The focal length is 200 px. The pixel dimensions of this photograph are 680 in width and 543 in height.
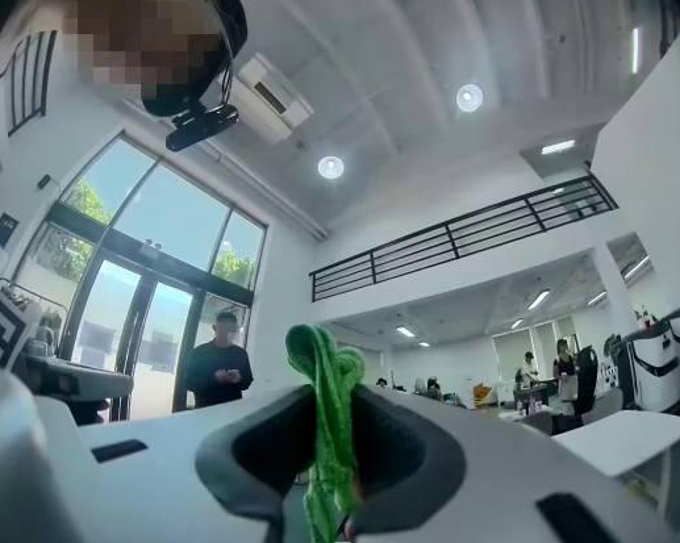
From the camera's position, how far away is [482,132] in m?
3.387

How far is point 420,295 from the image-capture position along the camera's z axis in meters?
2.853

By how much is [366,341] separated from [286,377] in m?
3.086

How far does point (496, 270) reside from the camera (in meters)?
2.325

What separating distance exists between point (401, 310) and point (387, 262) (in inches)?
41.92

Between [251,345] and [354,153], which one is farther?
[354,153]

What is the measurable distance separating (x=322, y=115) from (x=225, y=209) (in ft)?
8.780

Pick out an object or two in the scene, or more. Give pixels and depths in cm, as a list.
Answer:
- green cloth [333,462]: 7.3 cm

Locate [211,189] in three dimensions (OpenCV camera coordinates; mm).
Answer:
(-2438, -1605, 3288)

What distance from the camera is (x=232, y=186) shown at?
339.4 centimetres

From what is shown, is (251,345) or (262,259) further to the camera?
(262,259)

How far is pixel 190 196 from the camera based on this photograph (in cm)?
295.8

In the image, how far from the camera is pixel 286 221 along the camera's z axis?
14.671 feet

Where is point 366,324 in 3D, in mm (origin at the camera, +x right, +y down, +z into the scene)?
(648, 1280, 4704)

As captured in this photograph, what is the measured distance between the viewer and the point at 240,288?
3.226m

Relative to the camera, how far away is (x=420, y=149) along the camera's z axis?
162.17 inches

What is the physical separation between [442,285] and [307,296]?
275.0 cm
